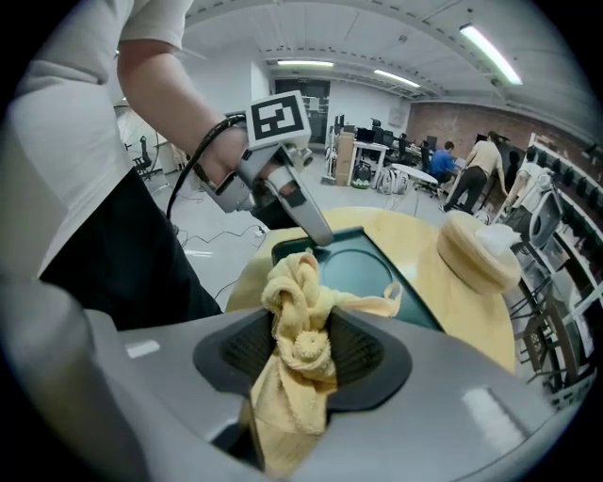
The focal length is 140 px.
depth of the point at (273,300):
0.08m
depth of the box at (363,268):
0.17m
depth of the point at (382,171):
2.34m
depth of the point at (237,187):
0.16m
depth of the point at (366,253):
0.19m
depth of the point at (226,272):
1.16m
